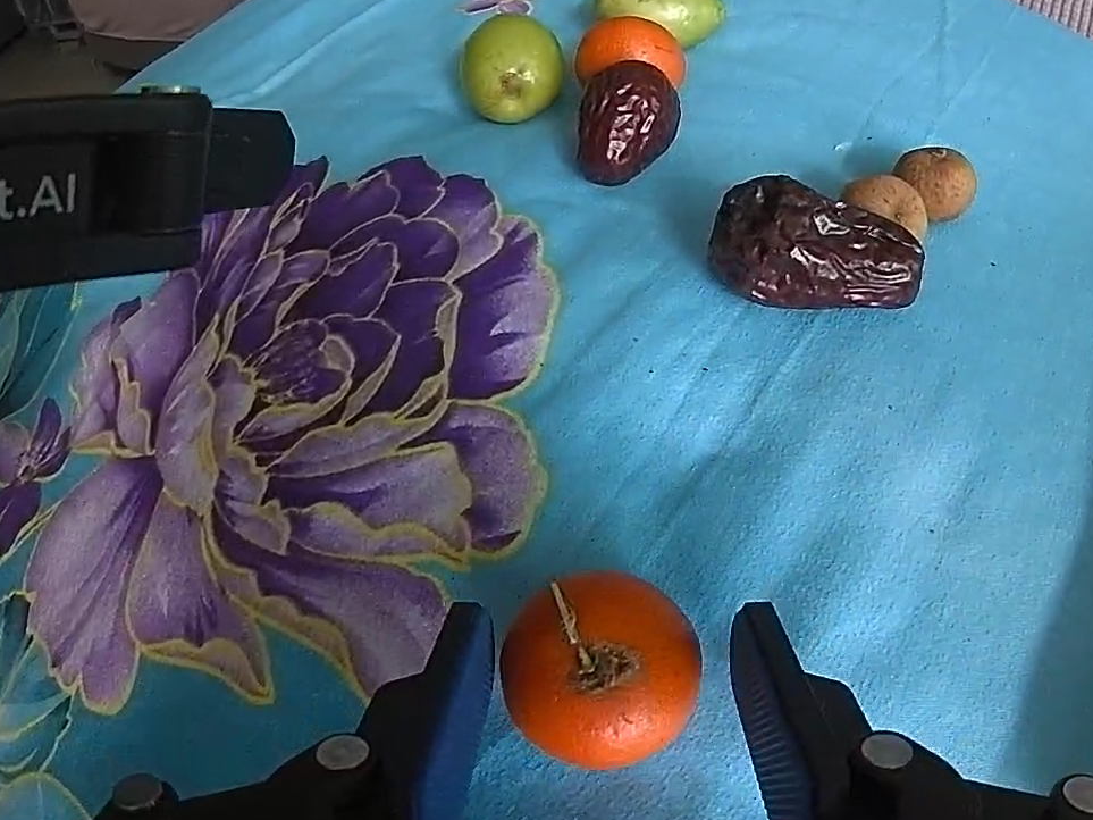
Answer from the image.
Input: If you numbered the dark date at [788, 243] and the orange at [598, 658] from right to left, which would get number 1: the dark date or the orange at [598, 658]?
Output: the dark date
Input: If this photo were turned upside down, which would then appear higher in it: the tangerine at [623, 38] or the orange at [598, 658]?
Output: the orange
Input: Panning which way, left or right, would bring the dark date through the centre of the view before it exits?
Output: right
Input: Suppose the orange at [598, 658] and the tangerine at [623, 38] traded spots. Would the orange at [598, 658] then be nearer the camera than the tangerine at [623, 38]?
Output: no
